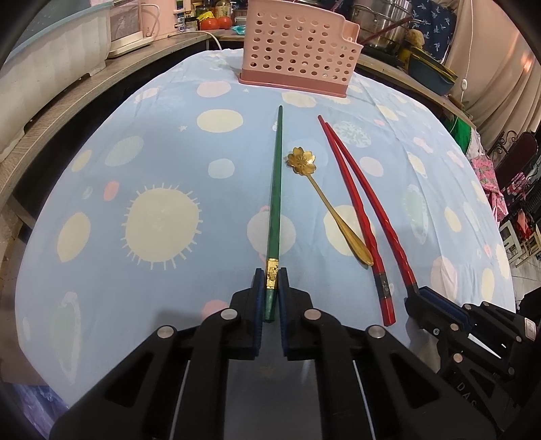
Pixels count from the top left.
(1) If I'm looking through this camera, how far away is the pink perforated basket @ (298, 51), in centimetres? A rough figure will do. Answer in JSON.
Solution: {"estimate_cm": 23}
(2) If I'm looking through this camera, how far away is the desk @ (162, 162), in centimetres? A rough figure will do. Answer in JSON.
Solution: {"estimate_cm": 17}
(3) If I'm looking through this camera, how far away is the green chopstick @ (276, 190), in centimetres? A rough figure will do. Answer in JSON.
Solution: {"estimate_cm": 17}
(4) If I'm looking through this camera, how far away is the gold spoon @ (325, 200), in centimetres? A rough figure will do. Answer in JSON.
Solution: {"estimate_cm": 17}
